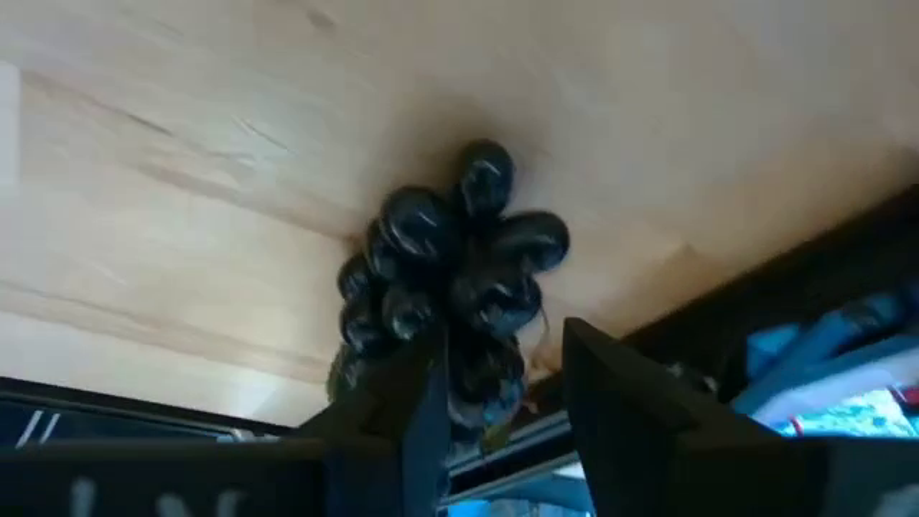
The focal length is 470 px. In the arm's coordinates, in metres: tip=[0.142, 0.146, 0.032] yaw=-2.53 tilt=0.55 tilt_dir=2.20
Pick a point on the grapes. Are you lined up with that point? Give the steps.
Grapes: at (445, 300)
Going straight down, the gripper lands at: (502, 326)
Offset right in the picture ≈ -0.014 m
Offset up in the picture ≈ 0.000 m
Picture right, in the arm's axes = (cos(yaw), sin(yaw)) = (cos(-2.53), sin(-2.53)) = (-0.819, -0.574)
Picture up, in the arm's axes = (-sin(yaw), cos(yaw)) = (0.574, -0.819)
Move = offset right · picture right + offset up · picture up = -0.014 · (-0.819, -0.574) + 0.000 · (0.574, -0.819) = (0.011, 0.008) m
New position = tip + move = (0.142, 0.146) + (0.011, 0.008) = (0.153, 0.154) m
Length of the move = √(0.011² + 0.008²) = 0.014 m
Lined up (within 0.02 m)? 0.014 < 0.02, so yes
